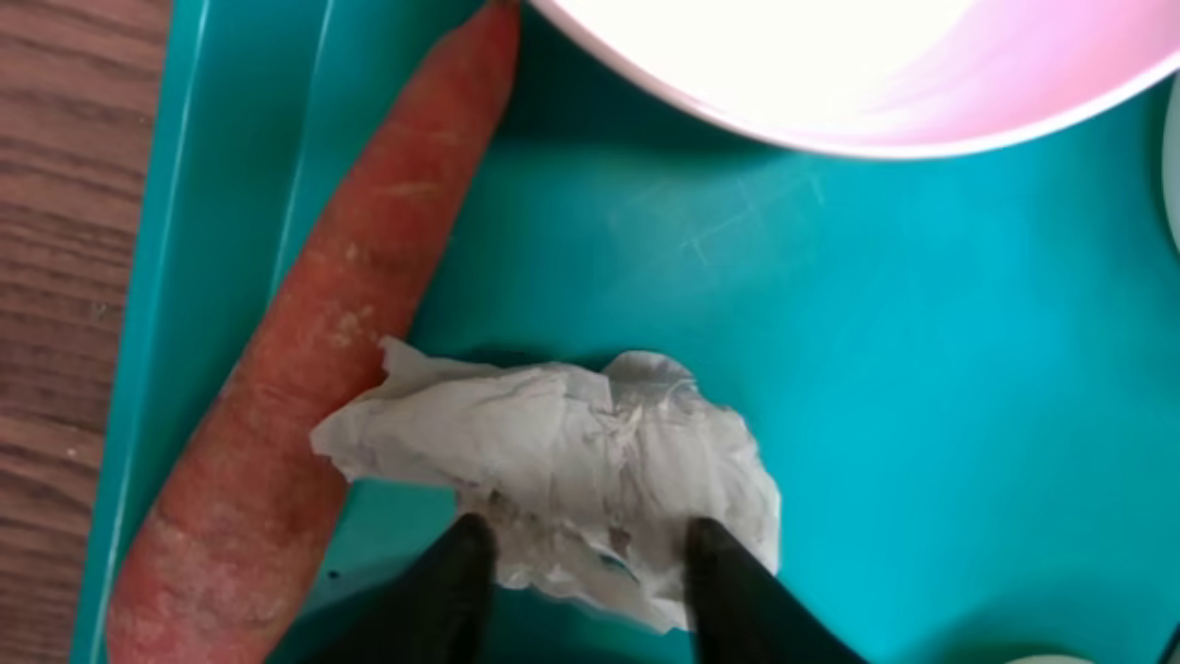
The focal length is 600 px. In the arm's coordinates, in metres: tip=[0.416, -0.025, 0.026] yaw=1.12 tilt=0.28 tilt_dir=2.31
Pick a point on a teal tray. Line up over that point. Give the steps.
Teal tray: pixel (919, 310)
Going straight down, the gripper lands at: (584, 536)
Gap right in the image ≈ 0.072 m
Gap up in the image ≈ 0.034 m
Image right, in the arm's axes = (cos(yaw), sin(yaw)) = (cos(1.12), sin(1.12)) = (0.436, 0.900)
Image up, in the arm's axes = (-sin(yaw), cos(yaw)) = (-0.900, 0.436)
Move = gap right * image right + gap up * image up = 0.072 * (0.436, 0.900) + 0.034 * (-0.900, 0.436) = (0.001, 0.080) m
New position = tip + move = (0.416, -0.025) + (0.001, 0.080) = (0.417, 0.055) m
Distance to move = sqrt(0.001^2 + 0.080^2) = 0.080 m
Already lined up (within 0.02 m)? 0.080 >= 0.02, so no
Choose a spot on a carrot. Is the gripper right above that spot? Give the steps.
Carrot: pixel (235, 532)
Going straight down, the gripper lands at: (584, 536)
Gap right in the image ≈ -0.055 m
Gap up in the image ≈ 0.003 m
Image right, in the arm's axes = (cos(yaw), sin(yaw)) = (cos(1.12), sin(1.12)) = (0.436, 0.900)
Image up, in the arm's axes = (-sin(yaw), cos(yaw)) = (-0.900, 0.436)
Move = gap right * image right + gap up * image up = -0.055 * (0.436, 0.900) + 0.003 * (-0.900, 0.436) = (-0.027, -0.048) m
New position = tip + move = (0.416, -0.025) + (-0.027, -0.048) = (0.389, -0.073) m
Distance to move = sqrt((-0.027)^2 + (-0.048)^2) = 0.055 m
Lined up (within 0.02 m)? 0.055 >= 0.02, so no
